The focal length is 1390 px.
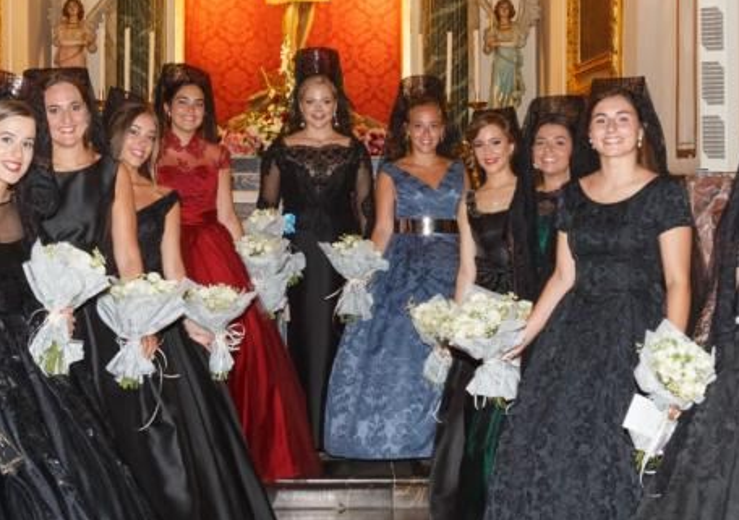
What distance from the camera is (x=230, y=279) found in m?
6.96

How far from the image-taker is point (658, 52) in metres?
8.35

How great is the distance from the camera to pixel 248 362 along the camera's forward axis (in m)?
6.84

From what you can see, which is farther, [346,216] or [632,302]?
[346,216]

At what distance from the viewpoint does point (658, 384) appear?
4152 millimetres

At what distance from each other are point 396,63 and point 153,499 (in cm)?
794

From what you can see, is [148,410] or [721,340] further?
[148,410]

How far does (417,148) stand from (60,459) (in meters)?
3.42

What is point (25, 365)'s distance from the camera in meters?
4.54

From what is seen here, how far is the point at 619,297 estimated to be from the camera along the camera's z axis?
4996mm

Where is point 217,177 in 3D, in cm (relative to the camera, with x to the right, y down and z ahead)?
(-78, -42, 710)

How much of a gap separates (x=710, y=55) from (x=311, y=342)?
8.55 ft

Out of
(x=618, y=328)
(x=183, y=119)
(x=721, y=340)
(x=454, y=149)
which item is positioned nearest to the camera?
(x=721, y=340)

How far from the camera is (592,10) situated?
9.95 metres

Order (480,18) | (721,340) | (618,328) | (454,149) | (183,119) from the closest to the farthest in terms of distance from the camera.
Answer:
1. (721,340)
2. (618,328)
3. (183,119)
4. (454,149)
5. (480,18)

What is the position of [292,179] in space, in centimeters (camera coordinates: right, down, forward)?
(-43, -45, 768)

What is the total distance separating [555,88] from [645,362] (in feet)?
24.5

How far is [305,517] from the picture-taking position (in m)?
6.64

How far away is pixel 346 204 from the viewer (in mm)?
7703

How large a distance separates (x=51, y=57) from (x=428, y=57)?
3280 millimetres

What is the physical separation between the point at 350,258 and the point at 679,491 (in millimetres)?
3225

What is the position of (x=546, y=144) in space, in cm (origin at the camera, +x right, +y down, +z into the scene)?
(78, -50, 607)

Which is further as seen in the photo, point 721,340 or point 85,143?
point 85,143
